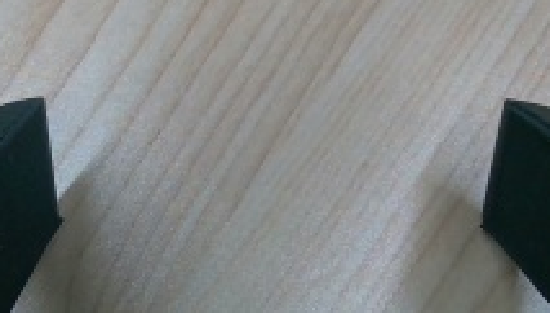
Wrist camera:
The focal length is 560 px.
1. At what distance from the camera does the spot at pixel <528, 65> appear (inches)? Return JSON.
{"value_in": 4.7}
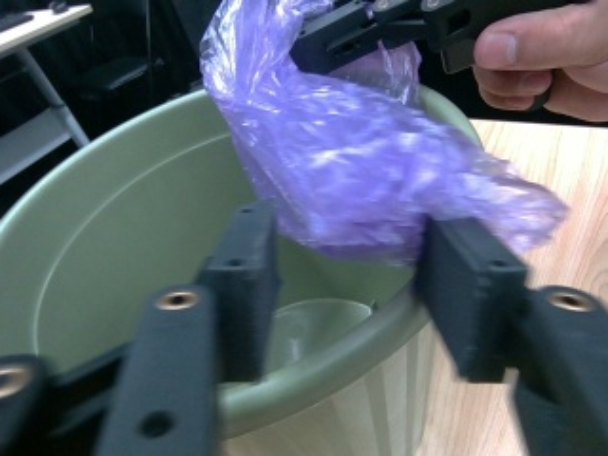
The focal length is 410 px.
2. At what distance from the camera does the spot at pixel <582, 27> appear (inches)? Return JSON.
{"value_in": 6.2}
